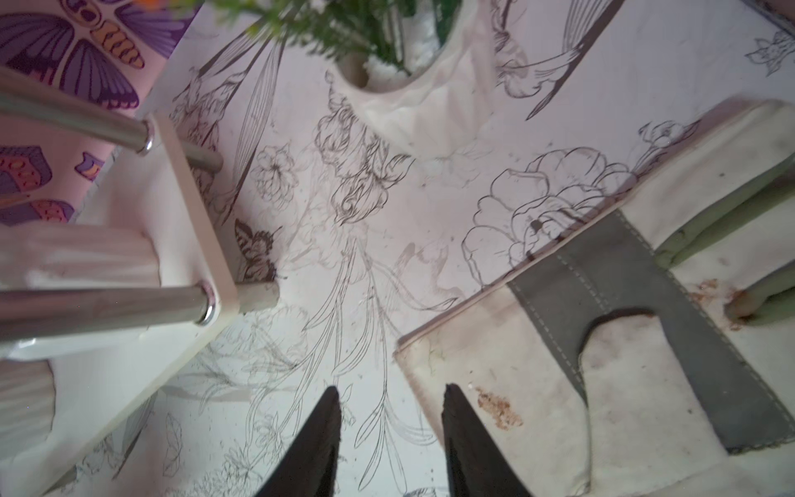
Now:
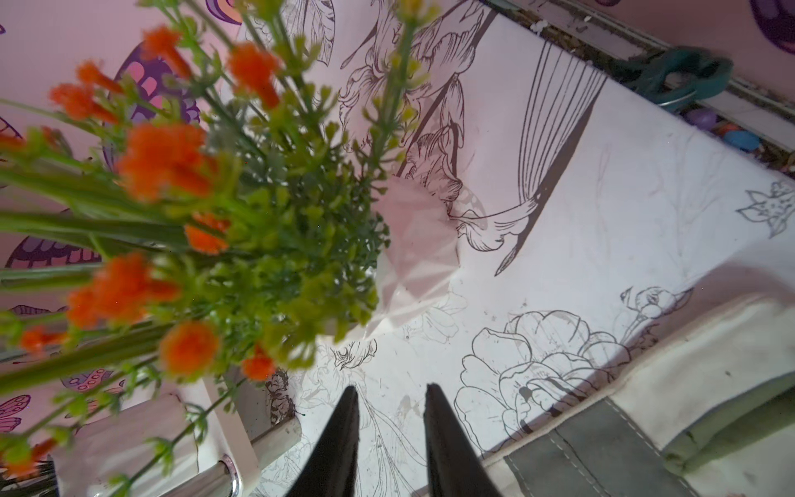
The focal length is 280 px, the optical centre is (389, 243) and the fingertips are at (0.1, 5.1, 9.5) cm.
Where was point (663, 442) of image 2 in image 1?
[658, 243]
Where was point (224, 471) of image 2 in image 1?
[200, 293]
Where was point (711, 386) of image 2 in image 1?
[706, 188]
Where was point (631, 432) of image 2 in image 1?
[632, 237]
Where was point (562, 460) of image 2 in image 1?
[565, 273]
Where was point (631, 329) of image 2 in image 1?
[643, 159]
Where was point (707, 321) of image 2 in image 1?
[714, 129]
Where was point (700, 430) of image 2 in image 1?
[691, 228]
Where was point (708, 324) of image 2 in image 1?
[715, 132]
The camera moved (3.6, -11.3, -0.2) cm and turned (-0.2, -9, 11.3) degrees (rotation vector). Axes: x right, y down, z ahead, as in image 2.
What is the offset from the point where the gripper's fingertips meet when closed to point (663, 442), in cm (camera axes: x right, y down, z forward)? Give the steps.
Same point in image 1: (658, 243)
Lens distortion: small
Without the rotation = (658, 243) rotated by (0.2, 9, -11.3) degrees = (752, 174)
Disparity in y = 174 - 442 = -268 px
Pixels from centre = 174 - 243 = -69 px
Depth = (focal length · move down - pixels from centre · move ahead) / disparity = (280 · (-11.3) - (-69) · (-0.2)) / (-268) = (-3164 - 13.8) / (-268) = -3177.8 / (-268) = 11.9 cm
Right of the camera ≈ 11.7 cm
Down from the camera ≈ 8.0 cm
From the fingertips = (right, down, depth) - fingertips = (11.7, 8.0, 11.9) - (0.1, 5.1, 9.5) = (11.6, 2.9, 2.4) cm
Between the fingers? no
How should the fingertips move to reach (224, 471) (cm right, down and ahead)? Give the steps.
Same point in image 1: (200, 293)
Lens distortion: small, but non-square pixels can throw off triangulation
Depth ≈ 21.7 cm
Right of the camera ≈ -12.8 cm
Down from the camera ≈ 16.5 cm
From the fingertips = (right, down, depth) - fingertips = (-12.8, 16.5, 21.7) - (0.1, 5.1, 9.5) = (-12.9, 11.4, 12.2) cm
Between the fingers? no
